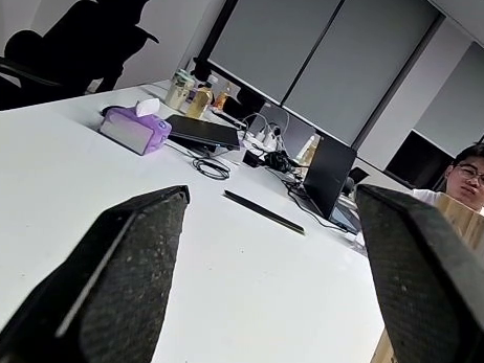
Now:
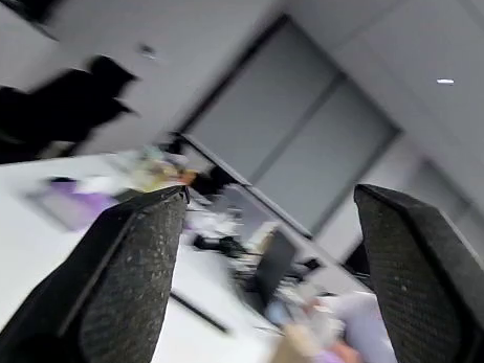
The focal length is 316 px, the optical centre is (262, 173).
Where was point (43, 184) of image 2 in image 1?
[99, 114]
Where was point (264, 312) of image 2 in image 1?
[326, 215]
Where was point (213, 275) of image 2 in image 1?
[271, 186]
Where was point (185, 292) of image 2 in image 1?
[252, 201]
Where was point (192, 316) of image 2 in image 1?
[264, 220]
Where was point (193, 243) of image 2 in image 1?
[244, 159]
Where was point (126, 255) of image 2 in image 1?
on the gripper
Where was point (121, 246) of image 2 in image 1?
on the gripper
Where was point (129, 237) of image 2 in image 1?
on the gripper
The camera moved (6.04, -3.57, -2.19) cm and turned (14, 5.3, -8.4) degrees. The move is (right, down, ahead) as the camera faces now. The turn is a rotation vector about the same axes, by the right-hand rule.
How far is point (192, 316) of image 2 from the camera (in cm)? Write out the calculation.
Same point in image 1: (264, 220)
Lens distortion: small
Corrected for the turn = (264, 220) rotated by (-14, -5.3, 8.4) degrees = (220, 301)
Shift in x = 220 - 192 = 28 px
Pixels from centre = 220 - 262 = -42 px
Depth = (focal length * move right - pixels from centre * move ahead) / shift = (316 * 6.04 - (-42) * (-2.19)) / 28 = (1908.64 - 91.98) / 28 = 1816.66 / 28 = 64.9 cm
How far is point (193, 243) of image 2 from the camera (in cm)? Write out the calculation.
Same point in image 1: (244, 159)
Lens distortion: small
Corrected for the turn = (244, 159) rotated by (-14, -5.3, 8.4) degrees = (210, 232)
Shift in x = 210 - 193 = 17 px
Pixels from centre = 210 - 262 = -52 px
Depth = (focal length * move right - pixels from centre * move ahead) / shift = (316 * 6.04 - (-52) * (-2.19)) / 17 = (1908.64 - 113.88) / 17 = 1794.76 / 17 = 105.6 cm
